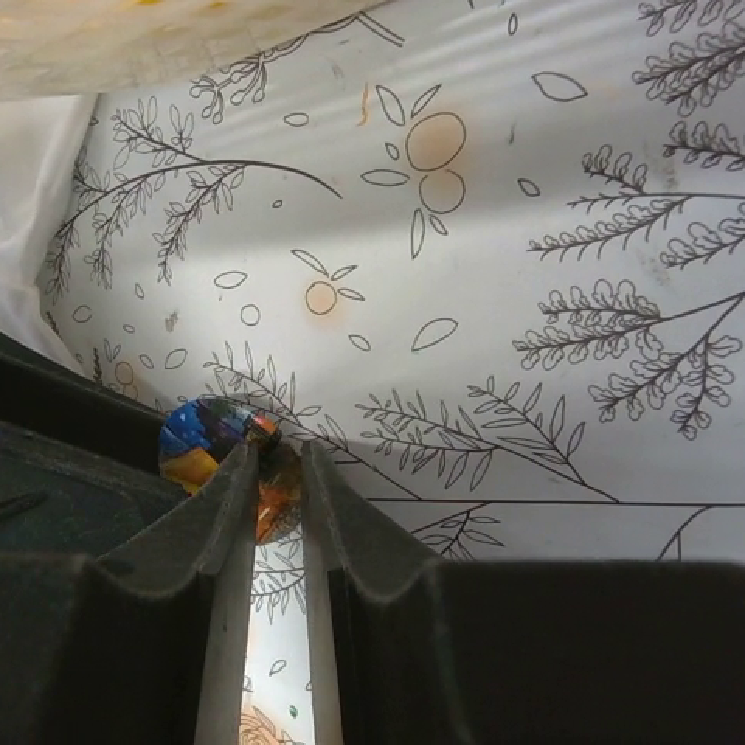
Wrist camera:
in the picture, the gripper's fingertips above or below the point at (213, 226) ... below
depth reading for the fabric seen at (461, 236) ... 0.123 m
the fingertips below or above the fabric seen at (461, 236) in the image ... below
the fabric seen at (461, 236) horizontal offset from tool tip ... right: 0.037 m
